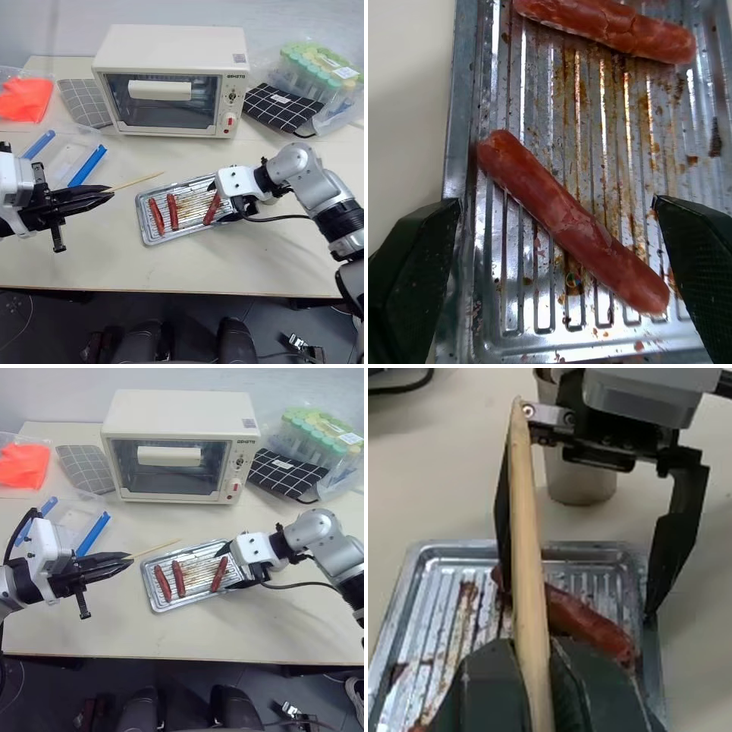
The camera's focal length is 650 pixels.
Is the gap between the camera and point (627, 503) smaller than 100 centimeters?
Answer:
yes
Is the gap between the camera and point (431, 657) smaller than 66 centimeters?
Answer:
yes
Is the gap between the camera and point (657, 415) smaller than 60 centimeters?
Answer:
yes
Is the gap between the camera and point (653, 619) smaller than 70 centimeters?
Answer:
yes
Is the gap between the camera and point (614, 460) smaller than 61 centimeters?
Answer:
yes
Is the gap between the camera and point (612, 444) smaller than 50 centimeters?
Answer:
yes
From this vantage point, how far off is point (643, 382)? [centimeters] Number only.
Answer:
27.9
